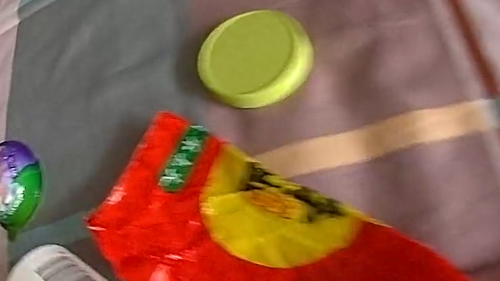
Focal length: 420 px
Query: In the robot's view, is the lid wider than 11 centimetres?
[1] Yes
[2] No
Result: [2] No
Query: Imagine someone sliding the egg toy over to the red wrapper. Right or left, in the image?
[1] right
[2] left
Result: [1] right
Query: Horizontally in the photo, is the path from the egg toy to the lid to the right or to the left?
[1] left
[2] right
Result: [2] right
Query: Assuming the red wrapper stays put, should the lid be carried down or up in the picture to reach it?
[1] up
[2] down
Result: [2] down
